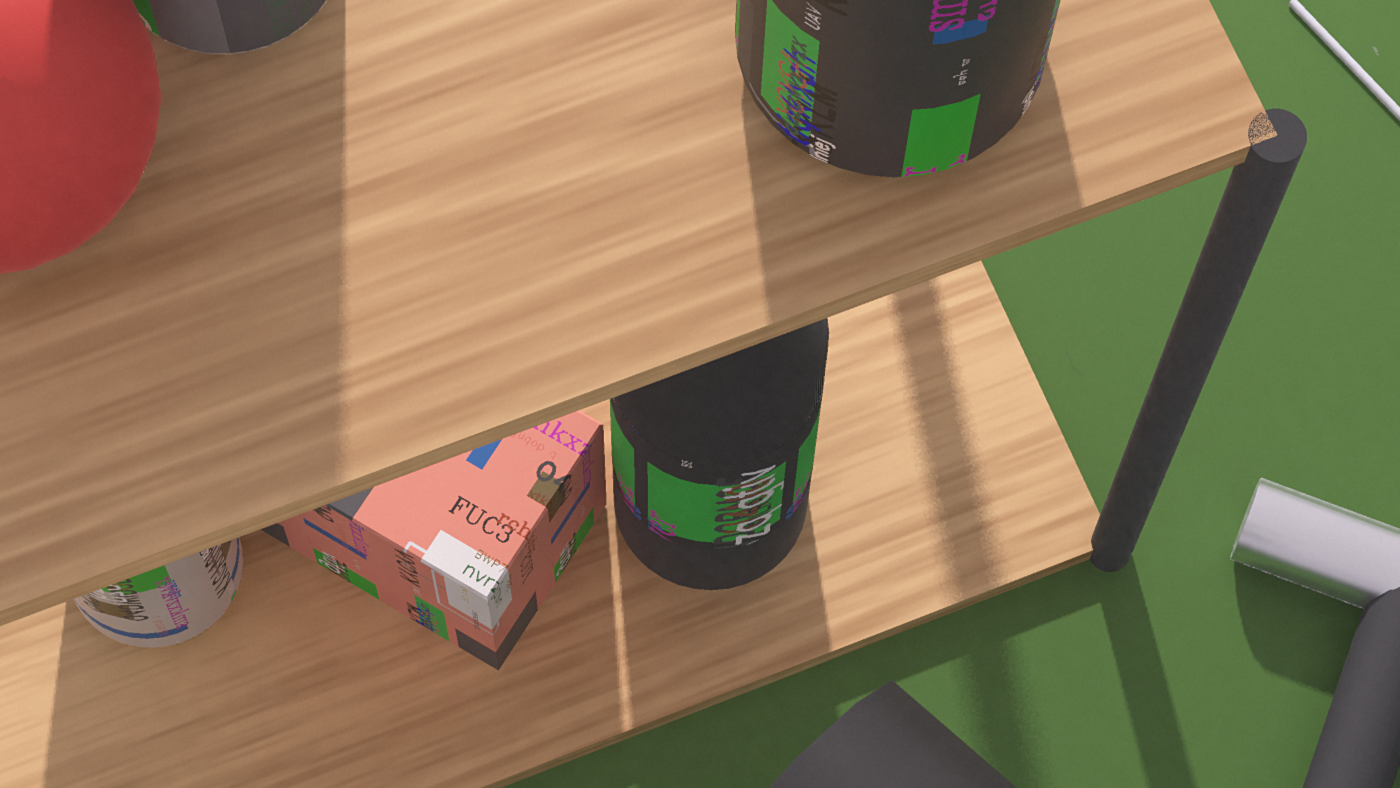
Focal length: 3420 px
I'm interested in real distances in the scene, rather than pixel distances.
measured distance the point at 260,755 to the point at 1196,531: 0.296m.
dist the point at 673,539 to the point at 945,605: 0.094m.
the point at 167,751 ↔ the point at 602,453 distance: 0.160m.
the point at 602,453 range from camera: 1.006m.
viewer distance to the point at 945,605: 1.043m.
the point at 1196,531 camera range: 1.062m.
